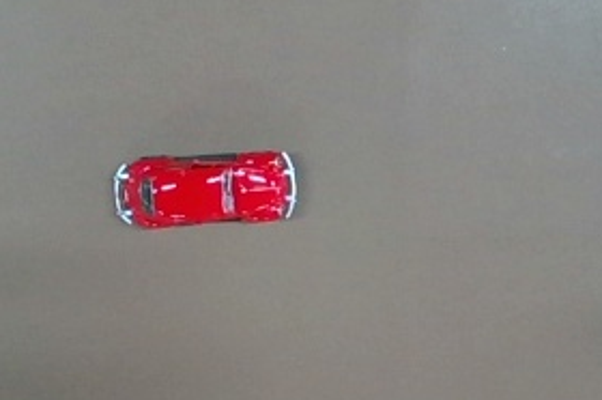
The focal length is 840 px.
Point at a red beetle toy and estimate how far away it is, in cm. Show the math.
Pixel: (203, 190)
Opposite edges: (114, 195), (294, 185)
Span in pixels = √((294 − 114)² + (195 − 185)²) = 180 px
Actual span ≈ 11.9 cm
Distance from the camera = focal length × actual span / span in pixels = 840 × 11.9 / 180 = 55.5 cm
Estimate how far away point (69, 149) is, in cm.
54.9
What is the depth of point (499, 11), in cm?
53.2
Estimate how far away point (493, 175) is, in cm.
55.2
